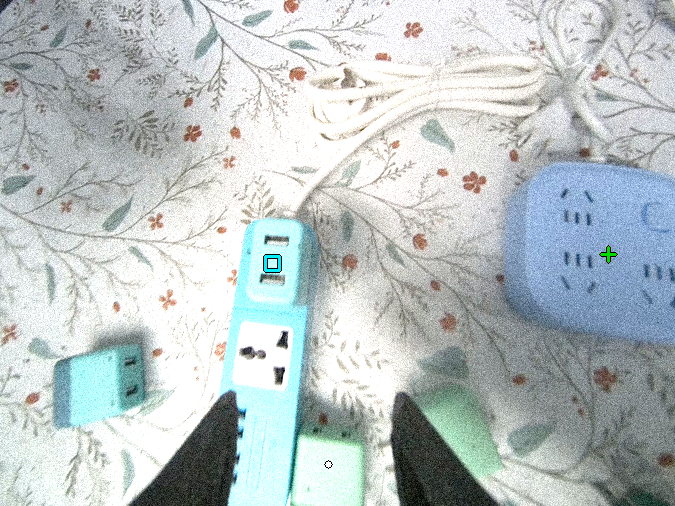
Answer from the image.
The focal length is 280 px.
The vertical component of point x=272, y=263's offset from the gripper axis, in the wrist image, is 1.8cm up.
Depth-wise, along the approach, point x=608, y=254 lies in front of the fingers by 8.3cm.
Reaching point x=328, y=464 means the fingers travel 0.9cm to the right, 8.9cm down and 3.0cm forward.
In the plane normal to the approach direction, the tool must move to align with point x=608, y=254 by 17.5cm to the right and 0.8cm up.
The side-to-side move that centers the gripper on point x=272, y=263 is 1.9cm to the left.
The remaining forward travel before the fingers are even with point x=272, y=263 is 6.0cm.
